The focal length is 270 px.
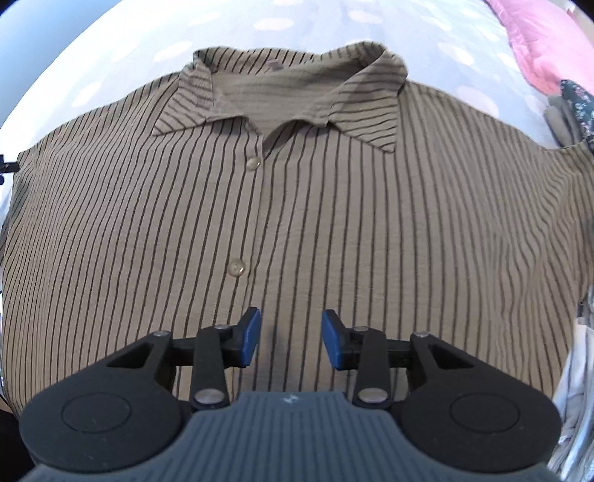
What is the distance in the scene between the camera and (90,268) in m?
0.207

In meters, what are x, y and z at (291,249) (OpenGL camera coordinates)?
(-0.003, -0.005, -0.211)

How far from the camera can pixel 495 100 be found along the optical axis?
29.1cm

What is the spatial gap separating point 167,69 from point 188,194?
27.6cm

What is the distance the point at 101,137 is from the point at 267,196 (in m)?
0.250

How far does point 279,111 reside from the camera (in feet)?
0.880

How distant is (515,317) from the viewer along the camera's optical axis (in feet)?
0.576

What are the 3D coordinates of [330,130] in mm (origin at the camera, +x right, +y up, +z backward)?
(35, 111, -254)

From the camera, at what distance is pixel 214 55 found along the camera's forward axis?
275 millimetres

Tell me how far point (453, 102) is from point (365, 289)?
262mm

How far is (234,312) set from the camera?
0.636 ft

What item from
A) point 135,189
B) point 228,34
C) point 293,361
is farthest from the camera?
point 228,34

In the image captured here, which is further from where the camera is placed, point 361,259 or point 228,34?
point 228,34

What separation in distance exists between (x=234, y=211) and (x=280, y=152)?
0.071 metres

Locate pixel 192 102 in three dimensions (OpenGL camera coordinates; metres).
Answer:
(-0.118, 0.161, -0.270)

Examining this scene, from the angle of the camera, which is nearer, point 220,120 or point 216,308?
point 216,308

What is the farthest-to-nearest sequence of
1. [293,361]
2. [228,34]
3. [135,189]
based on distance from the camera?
[228,34] > [135,189] > [293,361]

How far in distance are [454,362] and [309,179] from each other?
0.639ft

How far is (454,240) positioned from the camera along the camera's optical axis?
0.666ft

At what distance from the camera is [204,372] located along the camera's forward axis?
2.47 inches

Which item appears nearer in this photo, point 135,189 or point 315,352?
point 315,352

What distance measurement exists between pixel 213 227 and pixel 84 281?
0.144 meters

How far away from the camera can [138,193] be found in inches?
9.15
